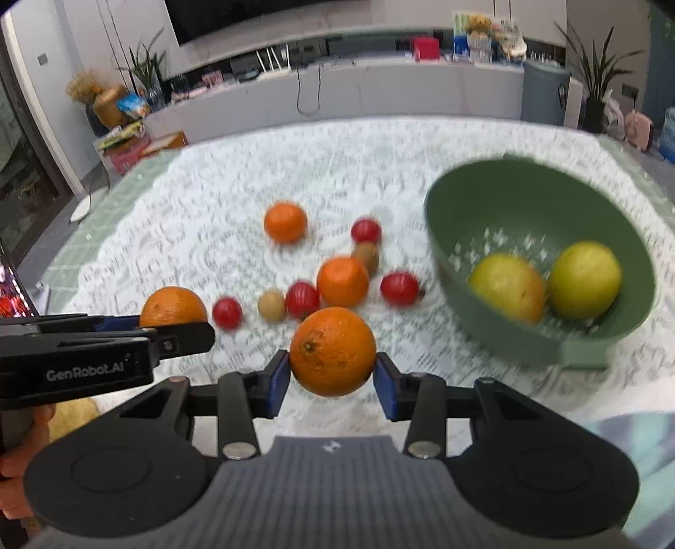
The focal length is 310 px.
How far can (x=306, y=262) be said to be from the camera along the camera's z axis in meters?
0.318

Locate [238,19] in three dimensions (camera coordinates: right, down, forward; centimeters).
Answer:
(-55.1, -155.9, 131.4)

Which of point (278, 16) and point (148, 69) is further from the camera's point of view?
point (148, 69)

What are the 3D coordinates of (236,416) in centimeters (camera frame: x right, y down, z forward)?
(-2.4, 3.3, 7.1)

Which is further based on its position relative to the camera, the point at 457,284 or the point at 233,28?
the point at 233,28

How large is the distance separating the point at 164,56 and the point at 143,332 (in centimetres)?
241.1

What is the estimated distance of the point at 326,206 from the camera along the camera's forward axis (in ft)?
1.231

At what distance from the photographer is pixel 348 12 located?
4.276 feet

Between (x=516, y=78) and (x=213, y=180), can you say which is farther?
(x=516, y=78)

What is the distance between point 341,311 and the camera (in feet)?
0.465

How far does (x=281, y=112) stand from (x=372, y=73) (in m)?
0.577

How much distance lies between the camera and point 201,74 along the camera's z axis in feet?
5.711

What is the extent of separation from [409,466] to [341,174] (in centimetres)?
41.4

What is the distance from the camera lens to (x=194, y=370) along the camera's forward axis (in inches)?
9.95

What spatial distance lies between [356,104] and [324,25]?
57.0cm

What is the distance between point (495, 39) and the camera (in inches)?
47.08

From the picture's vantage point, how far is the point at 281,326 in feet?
0.880
